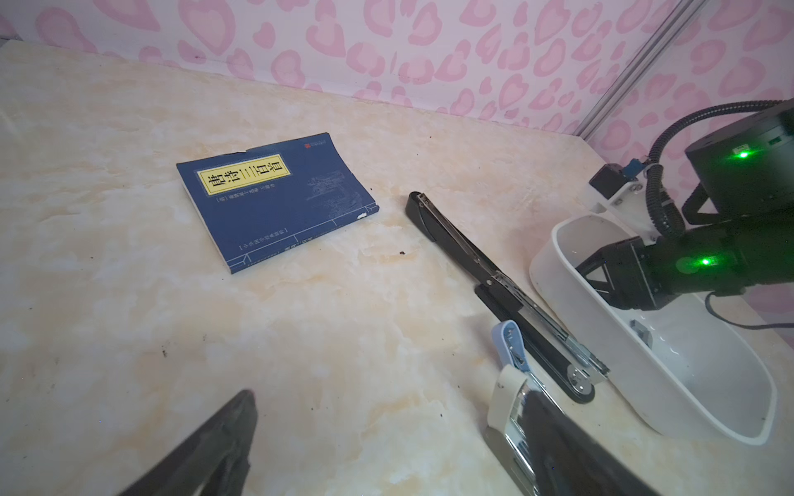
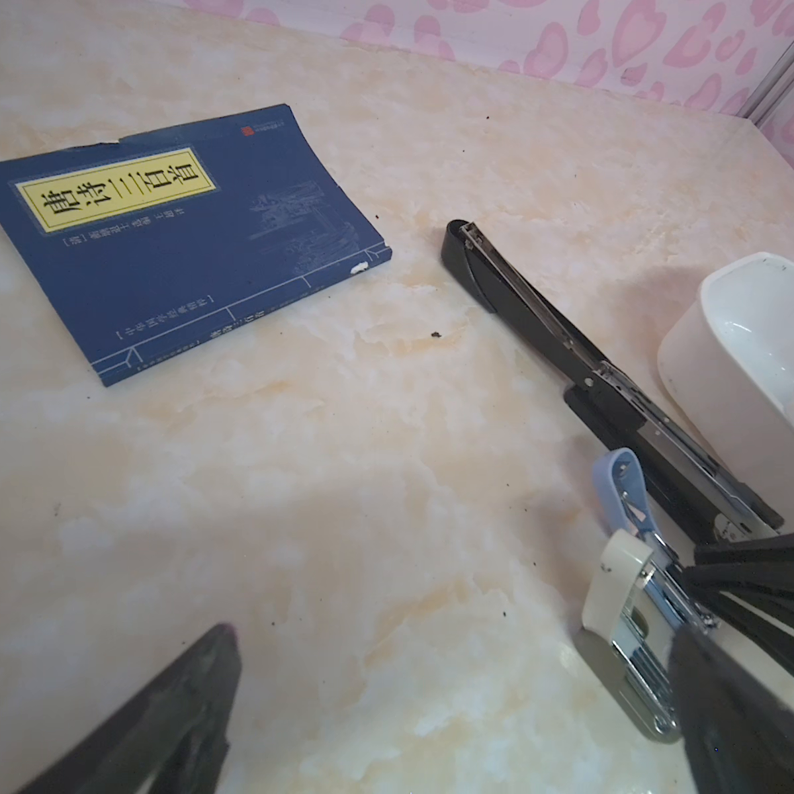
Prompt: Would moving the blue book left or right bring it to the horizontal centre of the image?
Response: right

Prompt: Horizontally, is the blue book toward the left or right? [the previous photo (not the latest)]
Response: left

